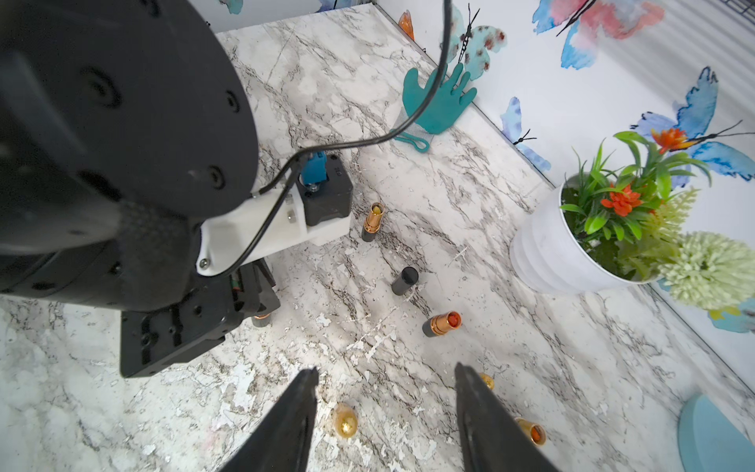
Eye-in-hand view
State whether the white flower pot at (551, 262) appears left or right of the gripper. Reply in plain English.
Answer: The white flower pot at (551, 262) is positioned to the gripper's right.
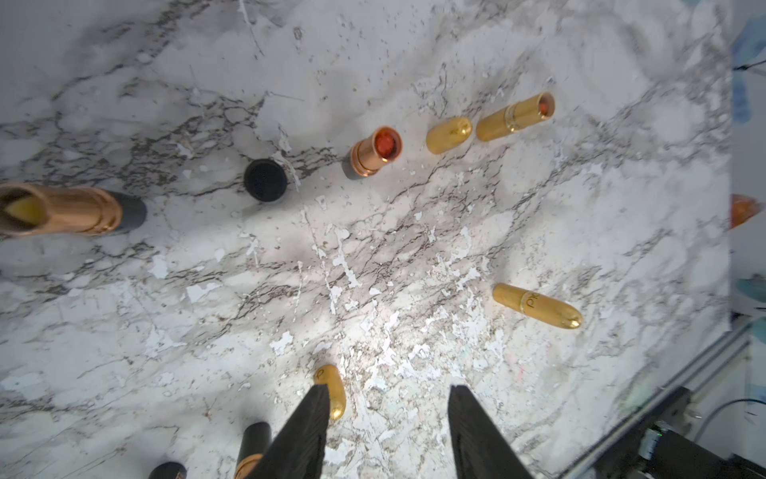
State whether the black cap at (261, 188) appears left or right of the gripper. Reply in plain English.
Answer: The black cap at (261, 188) is positioned to the gripper's left.
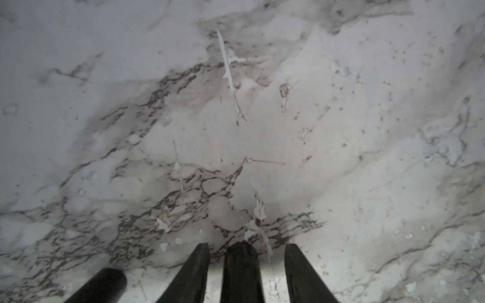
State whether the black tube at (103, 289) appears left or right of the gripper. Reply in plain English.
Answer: The black tube at (103, 289) is positioned to the gripper's left.
